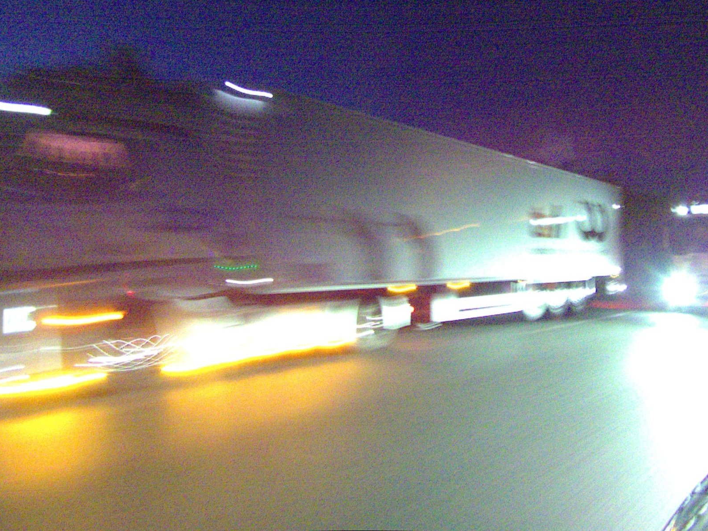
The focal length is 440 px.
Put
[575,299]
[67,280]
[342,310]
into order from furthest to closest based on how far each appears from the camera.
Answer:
[575,299] → [342,310] → [67,280]

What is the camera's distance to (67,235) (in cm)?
493

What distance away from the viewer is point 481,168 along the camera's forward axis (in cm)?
953

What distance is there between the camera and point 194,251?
5.69 m

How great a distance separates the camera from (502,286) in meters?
13.2

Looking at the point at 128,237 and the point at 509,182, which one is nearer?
the point at 128,237

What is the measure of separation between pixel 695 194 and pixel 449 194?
1072cm

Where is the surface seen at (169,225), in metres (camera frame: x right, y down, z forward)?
(-2.30, -0.48, 5.53)

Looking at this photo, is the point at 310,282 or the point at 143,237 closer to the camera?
the point at 143,237

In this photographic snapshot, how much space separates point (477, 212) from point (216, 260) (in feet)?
19.0

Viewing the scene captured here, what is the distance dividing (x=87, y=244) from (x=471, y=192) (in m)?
7.02

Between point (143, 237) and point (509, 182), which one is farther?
point (509, 182)

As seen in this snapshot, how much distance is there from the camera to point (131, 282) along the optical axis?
5267 mm

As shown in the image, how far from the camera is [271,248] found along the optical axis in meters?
6.67

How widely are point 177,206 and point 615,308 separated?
1419 centimetres

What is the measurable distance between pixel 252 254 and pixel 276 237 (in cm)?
53

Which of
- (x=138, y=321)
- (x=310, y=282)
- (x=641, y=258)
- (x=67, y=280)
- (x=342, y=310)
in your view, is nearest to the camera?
(x=67, y=280)

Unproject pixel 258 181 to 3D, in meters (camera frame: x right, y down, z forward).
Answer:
(-1.42, -1.20, 6.56)

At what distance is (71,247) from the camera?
494 cm

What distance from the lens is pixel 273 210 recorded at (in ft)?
22.0

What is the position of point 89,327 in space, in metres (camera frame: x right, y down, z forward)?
(-2.95, 0.67, 4.98)

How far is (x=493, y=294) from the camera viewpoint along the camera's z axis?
9967 millimetres

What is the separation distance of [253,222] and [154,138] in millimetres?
1591
